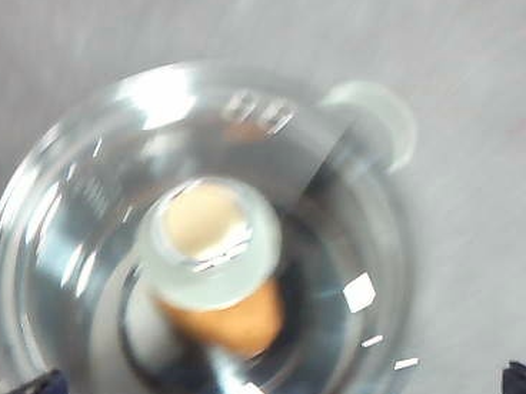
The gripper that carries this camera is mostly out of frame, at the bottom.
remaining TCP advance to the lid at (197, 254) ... 16.1 cm.
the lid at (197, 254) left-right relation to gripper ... Left.
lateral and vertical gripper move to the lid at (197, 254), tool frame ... Left: 4.0 cm, down: 3.1 cm.
